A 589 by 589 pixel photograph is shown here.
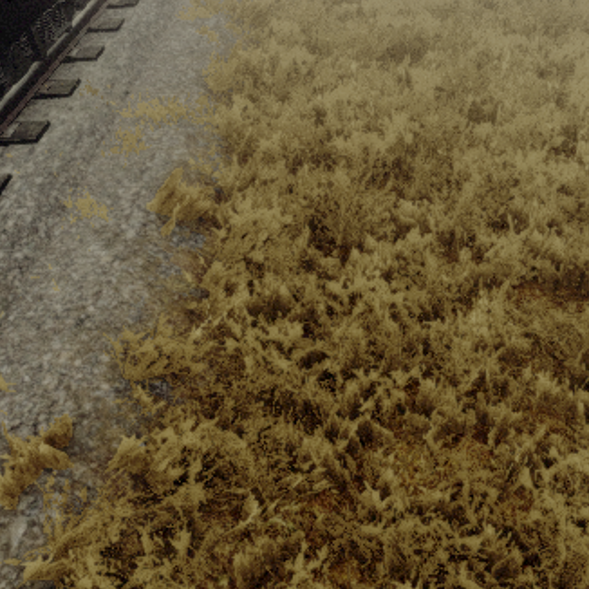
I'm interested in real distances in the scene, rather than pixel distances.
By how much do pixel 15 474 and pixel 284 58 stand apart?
20.2 ft

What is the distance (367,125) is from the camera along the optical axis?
665cm

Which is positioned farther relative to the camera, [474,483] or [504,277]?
[504,277]

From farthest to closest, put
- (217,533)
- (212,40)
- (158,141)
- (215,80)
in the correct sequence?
(212,40) → (215,80) → (158,141) → (217,533)

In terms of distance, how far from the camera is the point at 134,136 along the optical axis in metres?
5.90

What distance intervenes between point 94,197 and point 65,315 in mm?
1530

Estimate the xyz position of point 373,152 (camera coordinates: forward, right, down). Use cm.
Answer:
(571, 80, -144)

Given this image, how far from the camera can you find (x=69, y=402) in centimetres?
384

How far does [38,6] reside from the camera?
5.38 m

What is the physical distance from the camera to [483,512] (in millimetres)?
3252

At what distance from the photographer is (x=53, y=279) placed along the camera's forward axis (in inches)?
178

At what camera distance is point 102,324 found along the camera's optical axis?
431 centimetres

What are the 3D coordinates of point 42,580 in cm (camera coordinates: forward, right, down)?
(313, -128, 145)

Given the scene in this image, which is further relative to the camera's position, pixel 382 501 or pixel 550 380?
pixel 550 380

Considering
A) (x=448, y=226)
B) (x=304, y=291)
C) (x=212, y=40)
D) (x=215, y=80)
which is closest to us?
(x=304, y=291)

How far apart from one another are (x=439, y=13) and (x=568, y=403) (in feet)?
22.3

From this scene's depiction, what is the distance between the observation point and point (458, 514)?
11.2 ft

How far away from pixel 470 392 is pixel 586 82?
3784 mm

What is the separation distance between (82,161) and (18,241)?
1314 millimetres

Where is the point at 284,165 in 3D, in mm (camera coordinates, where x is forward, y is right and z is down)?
(6151, -98, -1405)

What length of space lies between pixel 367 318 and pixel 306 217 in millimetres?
1447

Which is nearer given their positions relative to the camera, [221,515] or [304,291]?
[221,515]

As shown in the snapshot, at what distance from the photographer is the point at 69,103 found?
6.61 m
